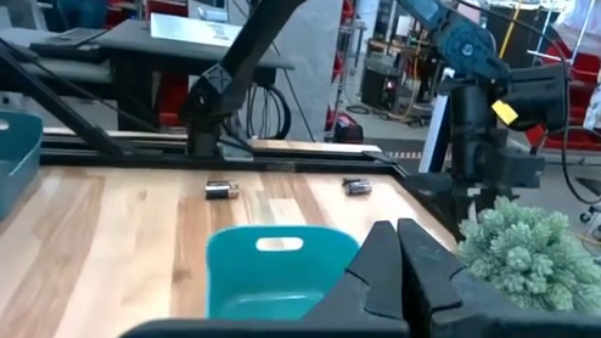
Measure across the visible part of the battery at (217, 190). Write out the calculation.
Real span ≈ 4.8 cm
Edge pixels: (206, 190), (239, 190)
Apparent span = 239 - 206 = 33 px
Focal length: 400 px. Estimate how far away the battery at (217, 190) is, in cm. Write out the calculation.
Distance from the camera = focal length · real span / apparent span = 400 · 4.8 / 33 = 58.2 cm
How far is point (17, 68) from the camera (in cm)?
53.7
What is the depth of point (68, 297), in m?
0.370
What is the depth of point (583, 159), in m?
4.061
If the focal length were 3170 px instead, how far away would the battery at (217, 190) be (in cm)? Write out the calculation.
Distance from the camera = focal length · real span / apparent span = 3170 · 4.8 / 33 = 461.1 cm
